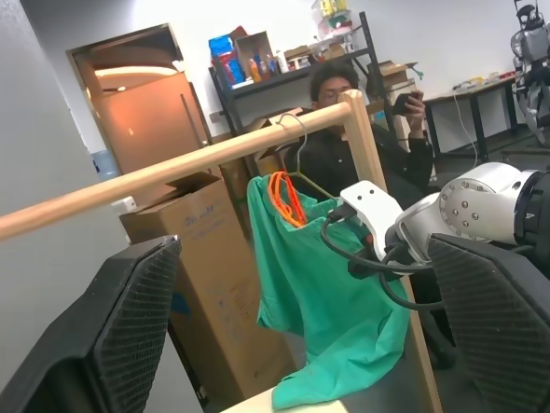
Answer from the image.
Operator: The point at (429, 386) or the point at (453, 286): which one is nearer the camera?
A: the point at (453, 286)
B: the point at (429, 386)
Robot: A
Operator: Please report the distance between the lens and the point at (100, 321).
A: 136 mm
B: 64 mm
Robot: B
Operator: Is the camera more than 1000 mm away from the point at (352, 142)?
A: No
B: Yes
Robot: A
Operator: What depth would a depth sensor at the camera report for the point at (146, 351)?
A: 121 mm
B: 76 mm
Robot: B
